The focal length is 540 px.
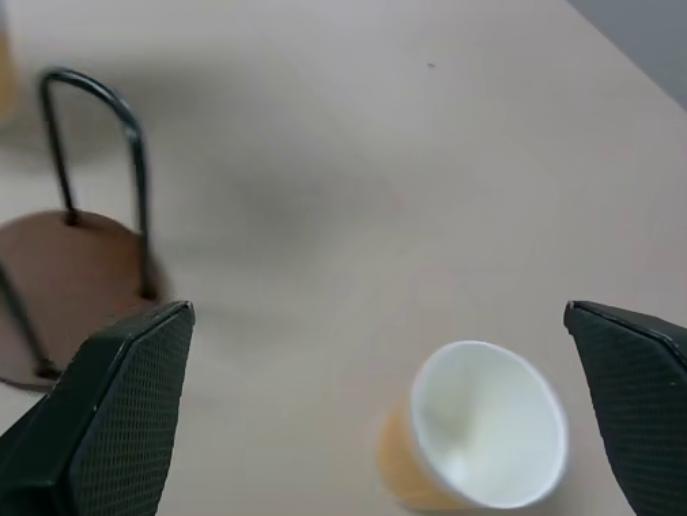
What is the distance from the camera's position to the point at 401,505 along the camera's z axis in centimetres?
28.6

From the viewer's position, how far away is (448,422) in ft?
0.98

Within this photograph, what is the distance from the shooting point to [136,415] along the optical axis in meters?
0.07

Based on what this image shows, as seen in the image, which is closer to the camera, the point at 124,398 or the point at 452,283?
the point at 124,398

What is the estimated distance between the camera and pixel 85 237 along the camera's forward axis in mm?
298

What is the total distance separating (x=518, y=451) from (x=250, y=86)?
0.31 metres

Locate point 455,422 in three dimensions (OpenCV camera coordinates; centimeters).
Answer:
(6.1, 9.0, 29.6)

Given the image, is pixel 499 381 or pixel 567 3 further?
pixel 567 3

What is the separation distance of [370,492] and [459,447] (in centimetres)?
5.4

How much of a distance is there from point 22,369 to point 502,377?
23.6 cm

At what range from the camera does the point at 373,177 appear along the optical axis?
0.40 metres

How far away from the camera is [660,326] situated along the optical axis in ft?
0.27

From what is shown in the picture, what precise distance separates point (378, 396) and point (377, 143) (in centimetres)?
19.9

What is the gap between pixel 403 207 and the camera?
393 millimetres

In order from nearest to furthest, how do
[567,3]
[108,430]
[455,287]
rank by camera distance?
[108,430] < [455,287] < [567,3]

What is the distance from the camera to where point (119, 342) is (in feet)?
0.24

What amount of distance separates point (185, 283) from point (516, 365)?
18.5 centimetres

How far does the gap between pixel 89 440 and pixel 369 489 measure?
251 millimetres

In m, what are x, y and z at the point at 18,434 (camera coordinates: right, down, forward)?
(-0.038, 0.021, 0.061)

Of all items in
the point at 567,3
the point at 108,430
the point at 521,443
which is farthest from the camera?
the point at 567,3

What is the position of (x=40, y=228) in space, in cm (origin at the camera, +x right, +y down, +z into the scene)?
(-17.0, -1.7, 29.3)

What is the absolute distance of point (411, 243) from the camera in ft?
1.24

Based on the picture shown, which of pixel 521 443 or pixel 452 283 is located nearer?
pixel 521 443
